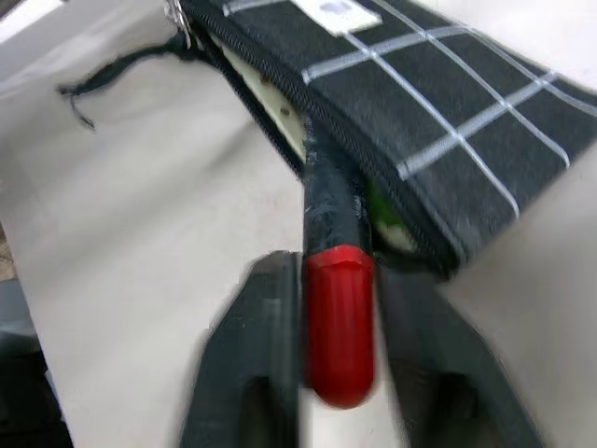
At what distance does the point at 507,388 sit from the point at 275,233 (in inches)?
4.90

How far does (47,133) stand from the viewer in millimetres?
262

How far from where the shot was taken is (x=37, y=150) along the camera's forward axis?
257mm

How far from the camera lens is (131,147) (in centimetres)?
23.1

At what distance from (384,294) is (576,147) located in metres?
0.106

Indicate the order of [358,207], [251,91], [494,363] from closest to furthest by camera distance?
1. [494,363]
2. [358,207]
3. [251,91]

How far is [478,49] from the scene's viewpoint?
15.6 centimetres

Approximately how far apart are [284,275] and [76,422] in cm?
14.4

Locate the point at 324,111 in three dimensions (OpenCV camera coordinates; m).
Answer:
(0.010, -0.035, 0.116)

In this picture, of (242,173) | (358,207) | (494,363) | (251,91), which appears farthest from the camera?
(242,173)

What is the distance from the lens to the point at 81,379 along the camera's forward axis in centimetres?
16.9

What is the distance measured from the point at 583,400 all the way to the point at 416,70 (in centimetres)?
12.4

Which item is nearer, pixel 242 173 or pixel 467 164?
pixel 467 164

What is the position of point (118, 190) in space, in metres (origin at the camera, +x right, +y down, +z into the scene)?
(-0.102, -0.019, 0.217)

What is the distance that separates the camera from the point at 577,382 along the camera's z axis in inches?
4.76

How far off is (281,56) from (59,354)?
171 millimetres

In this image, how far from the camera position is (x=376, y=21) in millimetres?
148

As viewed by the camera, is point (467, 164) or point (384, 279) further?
point (467, 164)

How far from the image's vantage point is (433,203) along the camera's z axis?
0.101m

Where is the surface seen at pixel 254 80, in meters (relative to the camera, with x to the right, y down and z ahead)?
(-0.014, -0.054, 0.140)

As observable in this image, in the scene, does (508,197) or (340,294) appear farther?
(508,197)

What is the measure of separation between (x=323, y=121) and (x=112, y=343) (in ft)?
0.462

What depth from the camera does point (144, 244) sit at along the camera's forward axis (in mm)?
194
